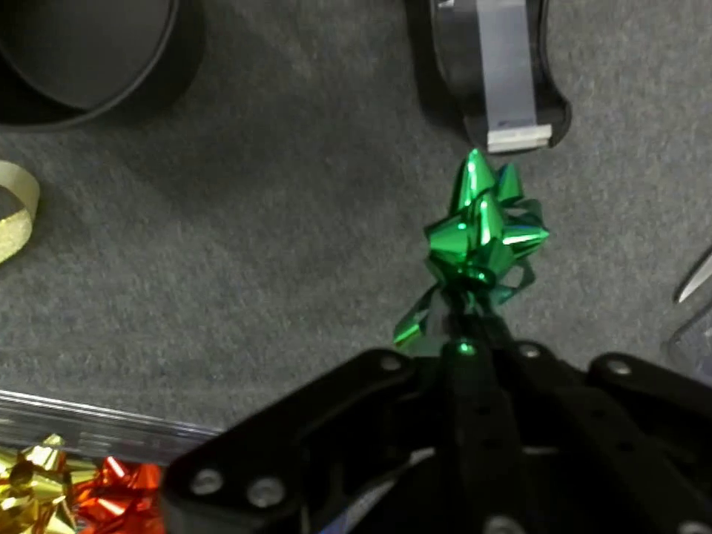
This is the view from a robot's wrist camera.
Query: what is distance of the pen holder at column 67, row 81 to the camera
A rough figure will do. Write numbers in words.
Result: two hundred twenty-nine millimetres
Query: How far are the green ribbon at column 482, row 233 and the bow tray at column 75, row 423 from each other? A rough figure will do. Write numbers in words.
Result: two hundred twenty-three millimetres
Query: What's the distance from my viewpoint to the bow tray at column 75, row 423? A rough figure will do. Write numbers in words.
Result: two hundred sixty-seven millimetres
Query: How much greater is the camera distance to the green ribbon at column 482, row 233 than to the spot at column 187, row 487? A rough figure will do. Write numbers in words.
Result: sixty-nine millimetres
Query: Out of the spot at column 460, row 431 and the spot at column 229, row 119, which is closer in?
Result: the spot at column 460, row 431
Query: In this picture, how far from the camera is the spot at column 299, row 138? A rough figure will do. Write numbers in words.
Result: two hundred fifty-six millimetres
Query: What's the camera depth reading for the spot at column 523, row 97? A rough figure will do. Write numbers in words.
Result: two hundred four millimetres
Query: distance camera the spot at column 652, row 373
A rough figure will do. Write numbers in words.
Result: one hundred seventeen millimetres
